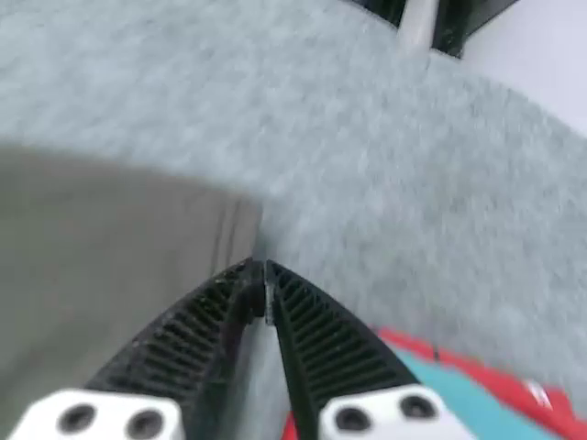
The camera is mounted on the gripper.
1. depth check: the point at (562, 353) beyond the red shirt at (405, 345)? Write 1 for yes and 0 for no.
1
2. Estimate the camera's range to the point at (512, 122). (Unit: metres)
0.284 metres.
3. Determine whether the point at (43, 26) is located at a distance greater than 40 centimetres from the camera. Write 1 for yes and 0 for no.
0
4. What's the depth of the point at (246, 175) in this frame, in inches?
9.0 inches.
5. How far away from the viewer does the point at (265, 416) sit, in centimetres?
21.4 centimetres.
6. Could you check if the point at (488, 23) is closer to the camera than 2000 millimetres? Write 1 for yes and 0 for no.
1
